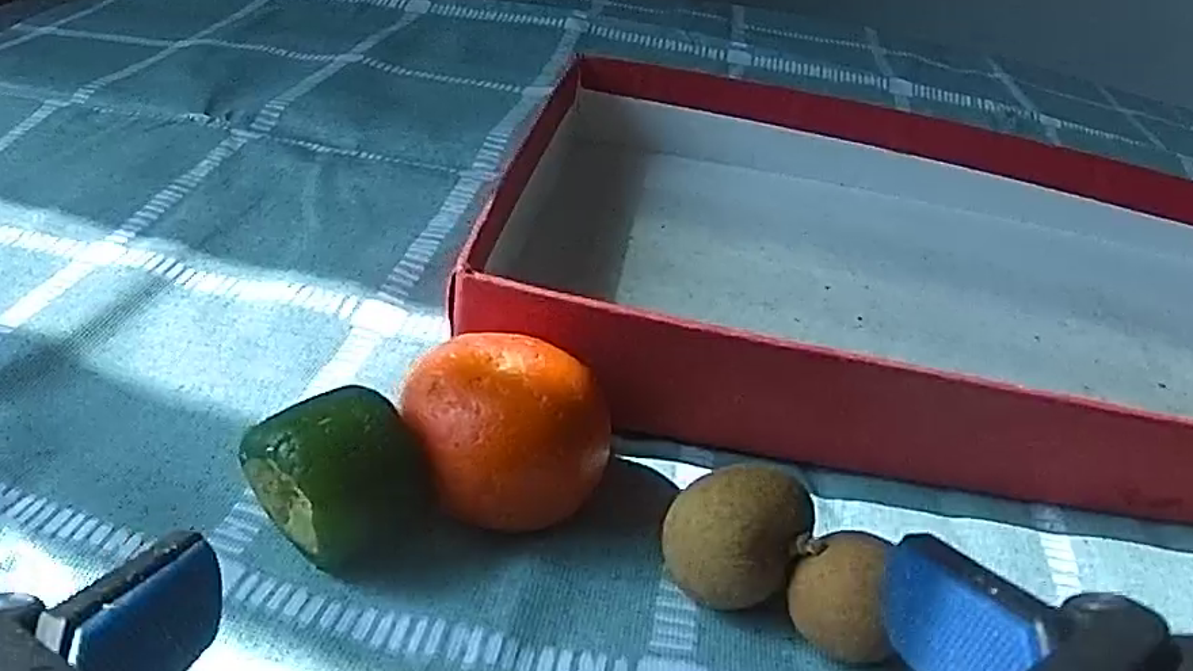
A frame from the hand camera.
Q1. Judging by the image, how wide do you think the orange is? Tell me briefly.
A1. The orange is approximately 1.5 inches in width.

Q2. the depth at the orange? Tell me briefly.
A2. Along the camera's viewing axis, the orange is 7.7 inches out.

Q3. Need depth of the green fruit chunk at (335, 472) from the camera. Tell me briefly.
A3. The estimated depth of the green fruit chunk at (335, 472) from the camera is 7.2 inches.

